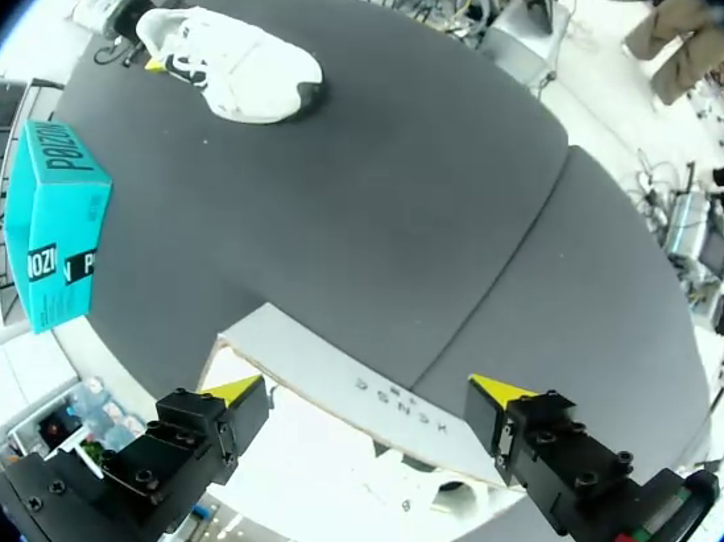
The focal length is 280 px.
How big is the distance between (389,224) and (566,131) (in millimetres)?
251

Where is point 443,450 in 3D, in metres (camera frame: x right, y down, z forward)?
(0.081, 0.178, 0.227)

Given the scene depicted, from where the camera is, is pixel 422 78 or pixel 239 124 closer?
pixel 422 78

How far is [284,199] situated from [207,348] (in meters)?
0.223

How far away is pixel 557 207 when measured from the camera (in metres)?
0.252

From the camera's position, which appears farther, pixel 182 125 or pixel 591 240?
pixel 182 125

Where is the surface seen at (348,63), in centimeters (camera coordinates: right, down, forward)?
(-1.6, -23.3, 25.0)

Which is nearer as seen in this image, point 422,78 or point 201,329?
point 422,78

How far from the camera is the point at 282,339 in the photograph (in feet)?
0.841

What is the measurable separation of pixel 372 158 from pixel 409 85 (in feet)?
0.319

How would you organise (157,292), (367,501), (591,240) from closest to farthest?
(367,501), (591,240), (157,292)

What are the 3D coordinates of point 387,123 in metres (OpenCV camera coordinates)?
(0.025, -0.153, 0.259)

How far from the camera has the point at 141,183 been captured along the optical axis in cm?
30.0

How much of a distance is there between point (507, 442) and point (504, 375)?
0.263m

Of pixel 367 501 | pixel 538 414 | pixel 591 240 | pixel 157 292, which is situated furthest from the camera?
pixel 157 292

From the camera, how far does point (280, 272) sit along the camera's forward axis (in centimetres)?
29.6

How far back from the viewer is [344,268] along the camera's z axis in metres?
0.288

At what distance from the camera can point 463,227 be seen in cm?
26.8

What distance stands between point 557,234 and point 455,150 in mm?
148

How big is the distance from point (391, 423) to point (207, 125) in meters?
0.395

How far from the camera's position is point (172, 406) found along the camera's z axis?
6.4 centimetres

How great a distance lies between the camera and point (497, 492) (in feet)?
0.773

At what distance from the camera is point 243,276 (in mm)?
301
